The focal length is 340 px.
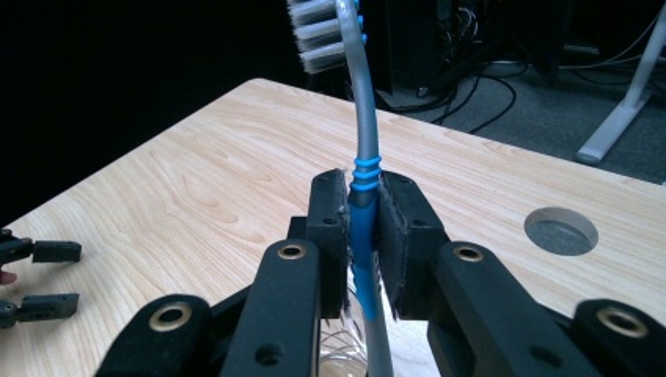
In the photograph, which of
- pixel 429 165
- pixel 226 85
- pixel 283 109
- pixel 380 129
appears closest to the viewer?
pixel 429 165

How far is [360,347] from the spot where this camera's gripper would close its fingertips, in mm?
165

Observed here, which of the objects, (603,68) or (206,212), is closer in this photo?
(206,212)

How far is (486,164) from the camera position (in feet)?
1.128

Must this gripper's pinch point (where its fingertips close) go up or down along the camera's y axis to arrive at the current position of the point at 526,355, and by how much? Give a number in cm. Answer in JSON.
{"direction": "down", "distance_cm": 1.7}

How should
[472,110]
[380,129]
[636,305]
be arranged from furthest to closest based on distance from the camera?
1. [472,110]
2. [380,129]
3. [636,305]

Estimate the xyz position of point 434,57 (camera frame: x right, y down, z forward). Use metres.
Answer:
(0.457, -0.586, 1.525)

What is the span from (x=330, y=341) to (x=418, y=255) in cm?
19.5

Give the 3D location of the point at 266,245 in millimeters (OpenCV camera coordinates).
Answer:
(-64, 55, 329)

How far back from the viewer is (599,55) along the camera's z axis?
1591 mm

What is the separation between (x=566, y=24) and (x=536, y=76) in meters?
0.385

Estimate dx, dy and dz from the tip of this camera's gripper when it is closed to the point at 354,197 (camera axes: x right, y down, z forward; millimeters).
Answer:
(-3, -4, -16)

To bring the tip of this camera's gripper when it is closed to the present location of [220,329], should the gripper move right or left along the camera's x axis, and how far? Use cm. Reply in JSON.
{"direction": "left", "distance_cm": 3.0}

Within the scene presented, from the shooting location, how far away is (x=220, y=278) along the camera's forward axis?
0.311 meters

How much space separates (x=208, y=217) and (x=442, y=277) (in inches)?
13.75

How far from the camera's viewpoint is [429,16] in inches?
55.70

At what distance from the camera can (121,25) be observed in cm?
69.2

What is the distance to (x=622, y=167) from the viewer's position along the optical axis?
1.116 metres

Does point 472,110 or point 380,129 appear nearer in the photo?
point 380,129

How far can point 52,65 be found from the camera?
25.09 inches

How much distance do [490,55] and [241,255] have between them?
1844mm

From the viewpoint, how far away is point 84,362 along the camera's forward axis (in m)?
0.281

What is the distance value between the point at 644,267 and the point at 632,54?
171.9cm

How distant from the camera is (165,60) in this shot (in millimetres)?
763

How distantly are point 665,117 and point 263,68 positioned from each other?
143.3 centimetres

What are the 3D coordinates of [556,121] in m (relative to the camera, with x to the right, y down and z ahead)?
(0.895, -0.265, 1.352)
